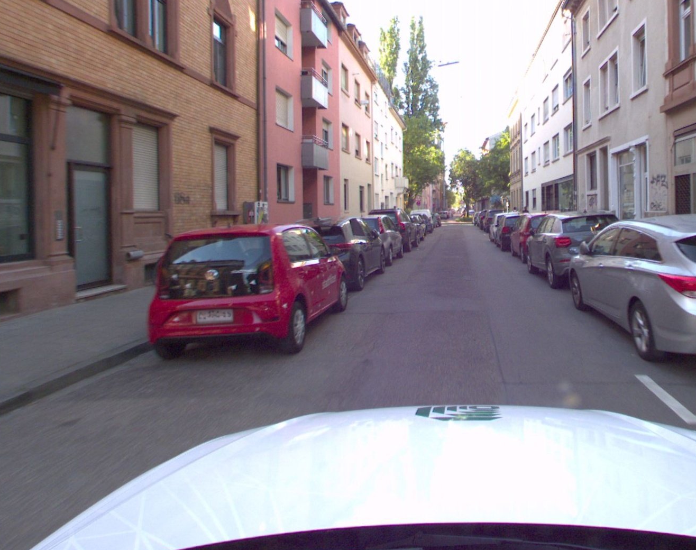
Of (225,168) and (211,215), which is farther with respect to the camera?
(225,168)

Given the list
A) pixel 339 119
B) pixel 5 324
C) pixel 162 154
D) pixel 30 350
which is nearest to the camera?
pixel 30 350

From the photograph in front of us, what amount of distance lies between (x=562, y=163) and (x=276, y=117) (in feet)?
50.4

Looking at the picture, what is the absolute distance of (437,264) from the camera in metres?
14.7

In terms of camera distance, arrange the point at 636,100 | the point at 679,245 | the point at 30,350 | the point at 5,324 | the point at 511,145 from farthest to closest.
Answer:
the point at 511,145, the point at 636,100, the point at 5,324, the point at 30,350, the point at 679,245

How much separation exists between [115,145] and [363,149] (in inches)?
959

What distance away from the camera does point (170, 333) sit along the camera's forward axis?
6.11m

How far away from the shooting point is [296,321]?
614 cm

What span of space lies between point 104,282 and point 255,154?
7.47m

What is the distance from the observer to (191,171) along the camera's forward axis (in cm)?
1306

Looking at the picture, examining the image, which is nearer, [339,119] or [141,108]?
[141,108]

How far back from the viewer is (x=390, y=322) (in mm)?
7380

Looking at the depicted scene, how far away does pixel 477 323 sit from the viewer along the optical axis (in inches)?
270

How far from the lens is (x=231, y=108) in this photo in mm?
15005

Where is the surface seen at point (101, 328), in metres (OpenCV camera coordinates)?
(-3.04, 0.62, 7.45)

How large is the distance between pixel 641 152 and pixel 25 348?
50.5ft

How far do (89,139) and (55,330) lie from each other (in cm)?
444

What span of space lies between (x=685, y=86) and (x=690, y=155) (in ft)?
5.47

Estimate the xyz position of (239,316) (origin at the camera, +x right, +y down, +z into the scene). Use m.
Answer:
(-1.09, 0.41, 5.90)

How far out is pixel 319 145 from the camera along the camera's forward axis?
21660 millimetres

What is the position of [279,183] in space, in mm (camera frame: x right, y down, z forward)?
(-2544, -3617, 20888)

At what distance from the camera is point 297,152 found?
67.7 feet

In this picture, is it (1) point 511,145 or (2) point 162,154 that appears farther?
(1) point 511,145
